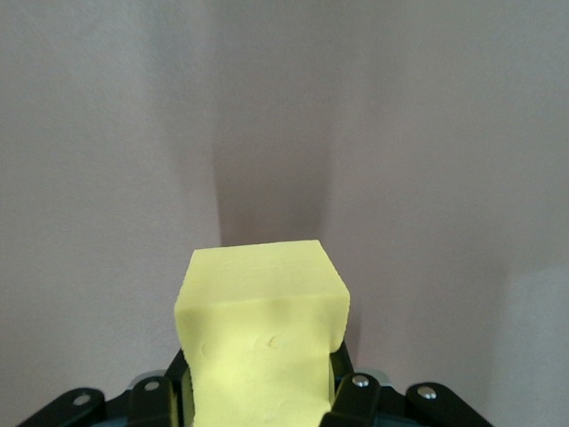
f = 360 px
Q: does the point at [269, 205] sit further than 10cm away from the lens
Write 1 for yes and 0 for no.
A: 1
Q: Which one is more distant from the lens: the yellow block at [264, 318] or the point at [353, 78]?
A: the point at [353, 78]
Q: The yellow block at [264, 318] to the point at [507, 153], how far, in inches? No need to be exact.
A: around 9in
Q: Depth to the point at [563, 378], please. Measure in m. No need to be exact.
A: around 0.32m
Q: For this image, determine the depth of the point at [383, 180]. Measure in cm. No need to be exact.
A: around 24cm
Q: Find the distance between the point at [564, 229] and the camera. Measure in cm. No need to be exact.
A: around 27cm
